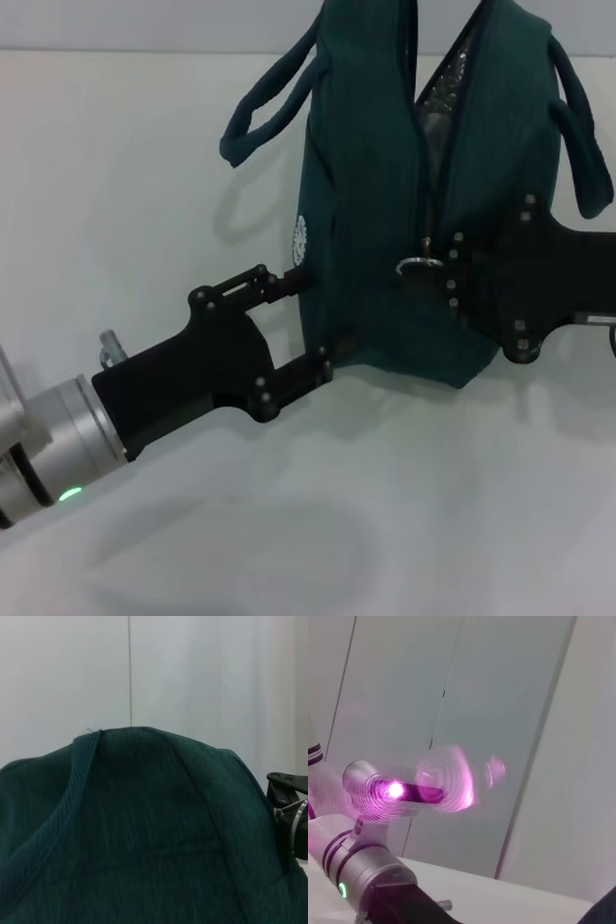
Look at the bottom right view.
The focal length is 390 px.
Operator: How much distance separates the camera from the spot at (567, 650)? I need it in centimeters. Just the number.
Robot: 116.9
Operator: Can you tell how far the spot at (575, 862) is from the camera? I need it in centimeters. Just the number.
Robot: 84.2
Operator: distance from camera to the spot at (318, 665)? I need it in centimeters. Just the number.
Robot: 115.1
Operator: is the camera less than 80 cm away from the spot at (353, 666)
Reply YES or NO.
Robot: NO
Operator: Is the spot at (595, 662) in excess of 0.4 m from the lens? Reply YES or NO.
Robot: YES
